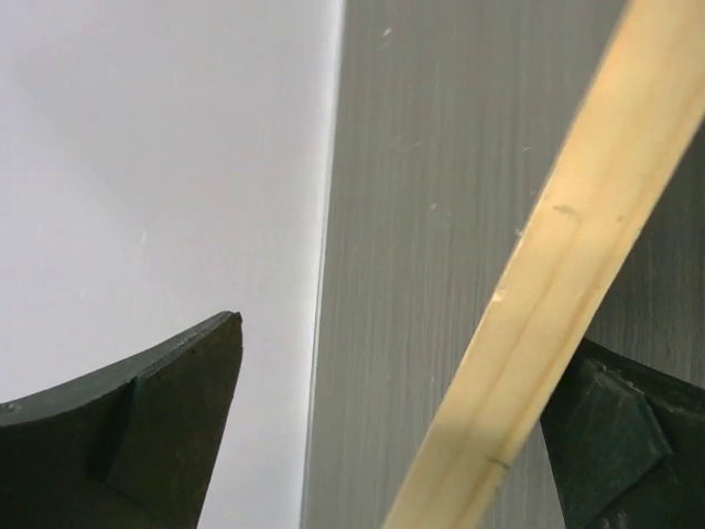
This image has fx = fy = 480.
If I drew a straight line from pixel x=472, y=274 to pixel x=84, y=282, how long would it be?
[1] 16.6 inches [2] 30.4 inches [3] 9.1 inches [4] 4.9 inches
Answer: [1] 16.6 inches
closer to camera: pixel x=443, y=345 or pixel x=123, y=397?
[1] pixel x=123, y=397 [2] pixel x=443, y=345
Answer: [1] pixel x=123, y=397
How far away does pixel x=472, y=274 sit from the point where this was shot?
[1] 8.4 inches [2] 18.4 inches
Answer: [2] 18.4 inches
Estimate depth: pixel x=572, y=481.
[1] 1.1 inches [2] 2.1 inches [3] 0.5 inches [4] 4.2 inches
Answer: [4] 4.2 inches
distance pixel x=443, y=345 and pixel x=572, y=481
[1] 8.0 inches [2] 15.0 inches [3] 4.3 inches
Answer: [2] 15.0 inches
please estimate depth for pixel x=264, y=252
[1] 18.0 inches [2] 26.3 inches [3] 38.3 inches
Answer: [2] 26.3 inches
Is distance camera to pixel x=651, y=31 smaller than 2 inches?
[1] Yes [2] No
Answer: [2] No
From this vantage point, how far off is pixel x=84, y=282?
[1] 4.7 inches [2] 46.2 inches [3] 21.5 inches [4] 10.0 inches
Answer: [3] 21.5 inches
